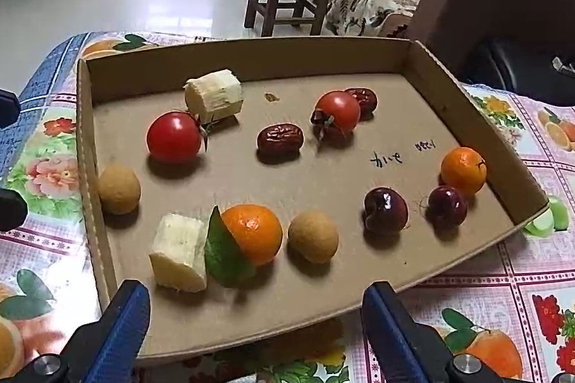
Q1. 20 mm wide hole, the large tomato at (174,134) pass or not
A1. no

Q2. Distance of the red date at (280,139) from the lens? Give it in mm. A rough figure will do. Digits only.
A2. 247

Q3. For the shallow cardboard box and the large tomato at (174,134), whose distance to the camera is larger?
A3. shallow cardboard box

